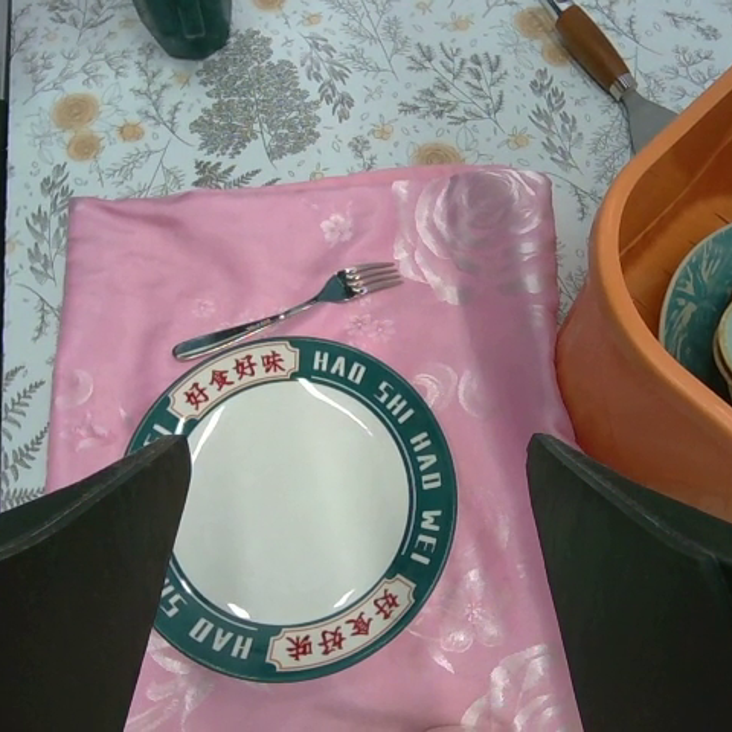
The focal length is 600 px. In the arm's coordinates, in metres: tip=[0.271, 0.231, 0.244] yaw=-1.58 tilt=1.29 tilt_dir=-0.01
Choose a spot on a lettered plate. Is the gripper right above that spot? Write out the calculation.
Lettered plate: at (316, 537)
Going straight down, the gripper lands at: (359, 559)
Error right in the picture: about -0.025 m
Error up in the picture: about 0.013 m
Picture right, in the arm's axes = (cos(yaw), sin(yaw)) = (cos(-1.58), sin(-1.58)) = (-0.009, -1.000)
Picture up, in the arm's axes = (-sin(yaw), cos(yaw)) = (1.000, -0.009)
Move = error right * picture right + error up * picture up = -0.025 * (-0.009, -1.000) + 0.013 * (1.000, -0.009) = (0.013, 0.025) m
New position = tip + move = (0.271, 0.231) + (0.013, 0.025) = (0.284, 0.256) m
Distance to move = sqrt(0.013^2 + 0.025^2) = 0.028 m
Lined up (within 0.02 m)? 0.028 >= 0.02, so no
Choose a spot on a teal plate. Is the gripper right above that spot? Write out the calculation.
Teal plate: at (705, 281)
Going straight down, the gripper lands at: (359, 559)
Error right in the picture: about 0.210 m
Error up in the picture: about 0.157 m
Picture right, in the arm's axes = (cos(yaw), sin(yaw)) = (cos(-1.58), sin(-1.58)) = (-0.009, -1.000)
Picture up, in the arm's axes = (-sin(yaw), cos(yaw)) = (1.000, -0.009)
Move = error right * picture right + error up * picture up = 0.210 * (-0.009, -1.000) + 0.157 * (1.000, -0.009) = (0.155, -0.211) m
New position = tip + move = (0.271, 0.231) + (0.155, -0.211) = (0.426, 0.020) m
Distance to move = sqrt(0.155^2 + (-0.211)^2) = 0.262 m
Lined up (within 0.02 m)? 0.262 >= 0.02, so no
